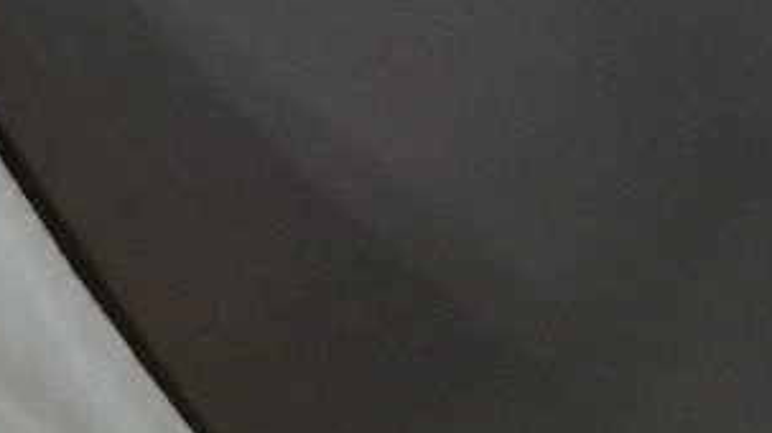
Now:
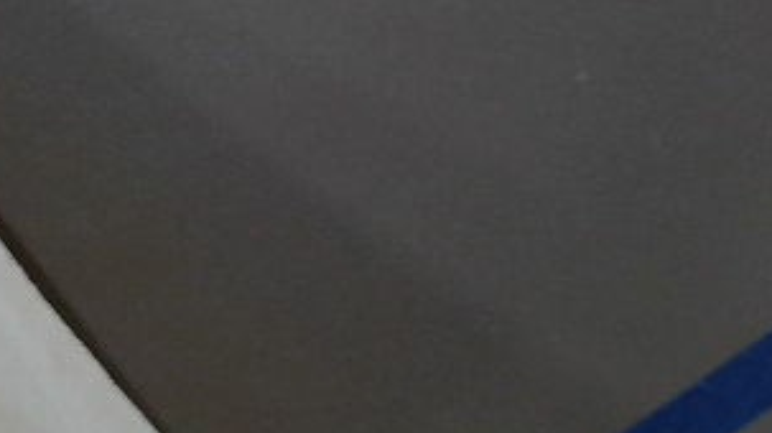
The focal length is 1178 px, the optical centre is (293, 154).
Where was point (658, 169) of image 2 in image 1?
out of view
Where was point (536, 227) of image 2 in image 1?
out of view
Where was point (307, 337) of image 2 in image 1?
[704, 268]
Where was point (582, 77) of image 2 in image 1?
out of view
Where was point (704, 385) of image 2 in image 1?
out of view
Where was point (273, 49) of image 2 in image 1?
out of view
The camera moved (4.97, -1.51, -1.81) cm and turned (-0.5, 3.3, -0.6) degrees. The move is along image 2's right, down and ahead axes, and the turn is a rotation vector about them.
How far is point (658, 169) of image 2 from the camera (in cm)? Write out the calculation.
In image 1: out of view, so can't triangulate
Depth by eye ≈ 19.1 cm
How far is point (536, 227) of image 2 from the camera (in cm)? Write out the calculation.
In image 1: out of view, so can't triangulate
Depth by eye ≈ 19.4 cm
